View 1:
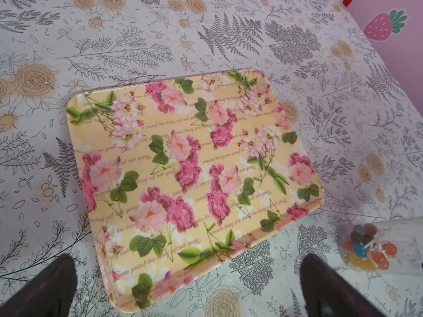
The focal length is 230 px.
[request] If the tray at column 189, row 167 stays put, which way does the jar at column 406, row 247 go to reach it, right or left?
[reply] Left.
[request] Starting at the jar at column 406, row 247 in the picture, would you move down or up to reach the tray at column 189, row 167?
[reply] Up.
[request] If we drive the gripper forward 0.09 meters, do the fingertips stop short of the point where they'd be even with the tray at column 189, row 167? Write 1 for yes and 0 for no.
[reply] 1
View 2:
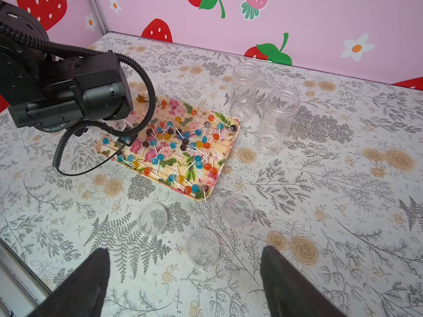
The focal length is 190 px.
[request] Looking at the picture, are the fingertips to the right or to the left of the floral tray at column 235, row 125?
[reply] Left.
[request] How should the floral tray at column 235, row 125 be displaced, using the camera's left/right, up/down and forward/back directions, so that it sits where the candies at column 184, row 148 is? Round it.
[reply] 0.12 meters to the left / 0.05 meters down / 0.02 meters back.
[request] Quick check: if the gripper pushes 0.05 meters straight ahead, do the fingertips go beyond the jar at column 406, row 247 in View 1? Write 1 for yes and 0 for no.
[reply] 0
